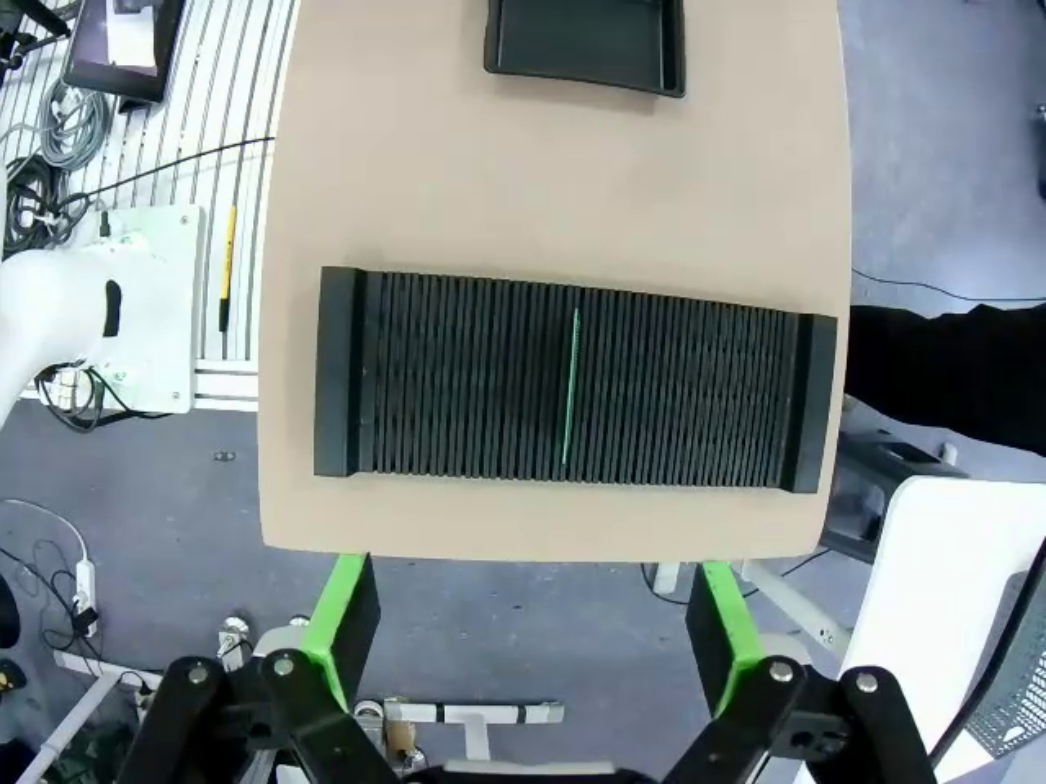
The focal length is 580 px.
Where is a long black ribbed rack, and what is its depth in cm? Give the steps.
Position in the image: (451, 376)
Edge pixels: (569, 481), (579, 289)
Size in pixels = √((579 - 569)² + (481 - 289)²) = 192 px
Real size ≈ 17.5 cm
Depth = focal length × real size / size in pixels = 580 × 17.5 / 192 = 52.9 cm
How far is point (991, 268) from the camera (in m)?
1.580
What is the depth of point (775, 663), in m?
0.093
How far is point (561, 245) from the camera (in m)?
0.524
